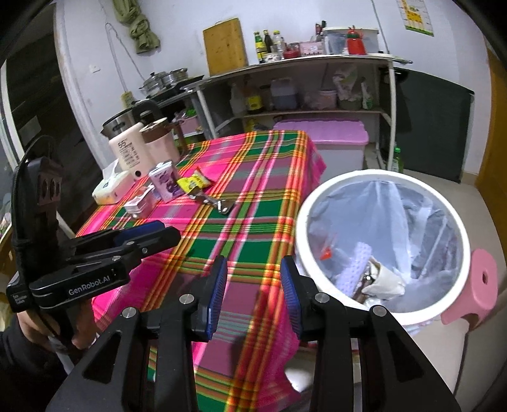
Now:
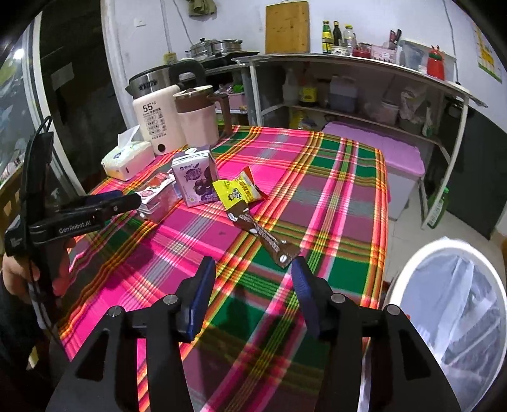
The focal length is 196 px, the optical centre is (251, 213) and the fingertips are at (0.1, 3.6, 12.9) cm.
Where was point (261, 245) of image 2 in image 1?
[212, 208]
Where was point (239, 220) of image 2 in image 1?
[196, 197]
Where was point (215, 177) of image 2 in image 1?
[178, 177]
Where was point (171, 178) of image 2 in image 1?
[150, 187]
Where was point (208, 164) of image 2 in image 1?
[172, 169]
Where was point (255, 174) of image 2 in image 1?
[207, 171]
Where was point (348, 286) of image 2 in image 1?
[268, 214]
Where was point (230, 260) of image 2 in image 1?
[194, 221]
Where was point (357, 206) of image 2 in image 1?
[277, 170]
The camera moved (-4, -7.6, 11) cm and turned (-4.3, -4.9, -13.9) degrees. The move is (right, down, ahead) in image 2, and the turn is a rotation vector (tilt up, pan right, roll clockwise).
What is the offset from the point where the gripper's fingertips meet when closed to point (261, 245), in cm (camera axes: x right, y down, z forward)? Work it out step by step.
Same point in image 1: (212, 208)
Lens distortion: small
Without the rotation = (212, 208) rotated by (4.3, 4.9, 13.9) degrees = (233, 186)
Disparity in y = 186 - 245 = -59 px
Pixels from centre = 186 - 213 = -27 px
Depth = (focal length · move down - pixels from centre · move ahead) / disparity = (196 · (-7.6) - (-27) · 11) / (-59) = (-1489.6 - (-297)) / (-59) = -1192.6 / (-59) = 20.2 cm
Right of the camera = (x - centre x) · depth / focal length = (261 - 251) · 20.2 / 196 = 1.0 cm
Down from the camera = (y - centre y) · depth / focal length = (245 - 213) · 20.2 / 196 = 3.3 cm
Offset = (right, down, depth) - fingertips = (1.0, 3.3, 20.2) - (0.1, 3.6, 12.9) = (0.9, -0.3, 7.3) cm
Between the fingers? no
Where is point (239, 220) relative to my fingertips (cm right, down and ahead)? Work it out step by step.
Same point in image 1: (196, 197)
Lens distortion: small
Without the rotation = (196, 197) rotated by (4.3, 4.9, 13.9) degrees = (220, 172)
Disparity in y = 172 - 220 = -48 px
Pixels from centre = 172 - 213 = -41 px
Depth = (focal length · move down - pixels from centre · move ahead) / disparity = (196 · (-7.6) - (-41) · 11) / (-48) = (-1489.6 - (-451)) / (-48) = -1038.6 / (-48) = 21.6 cm
Right of the camera = (x - centre x) · depth / focal length = (239 - 251) · 21.6 / 196 = -1.3 cm
Down from the camera = (y - centre y) · depth / focal length = (220 - 213) · 21.6 / 196 = 0.8 cm
Offset = (right, down, depth) - fingertips = (-1.3, 0.8, 21.6) - (0.1, 3.6, 12.9) = (-1.4, -2.8, 8.7) cm
Between the fingers? no
